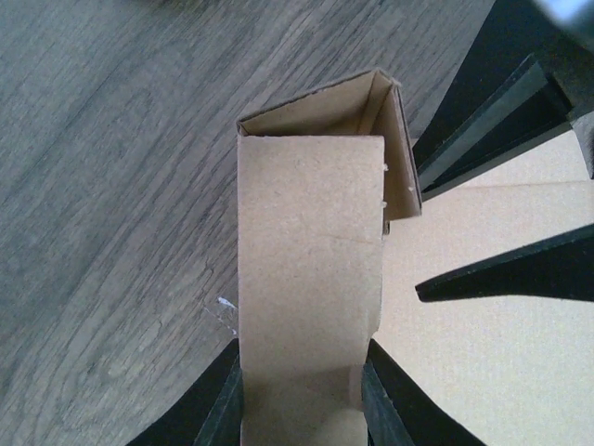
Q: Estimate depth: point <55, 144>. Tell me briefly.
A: Roughly 8.5 inches from the viewpoint.
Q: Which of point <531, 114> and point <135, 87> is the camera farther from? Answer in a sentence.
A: Point <135, 87> is farther.
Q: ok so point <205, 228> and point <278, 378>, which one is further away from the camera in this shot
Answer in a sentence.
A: I think point <205, 228>.
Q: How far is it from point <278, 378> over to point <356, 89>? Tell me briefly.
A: Estimated: 2.5 inches.
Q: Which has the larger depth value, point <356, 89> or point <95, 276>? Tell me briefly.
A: Point <95, 276>, by depth.
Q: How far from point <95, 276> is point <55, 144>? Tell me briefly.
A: About 3.3 inches, straight-line.
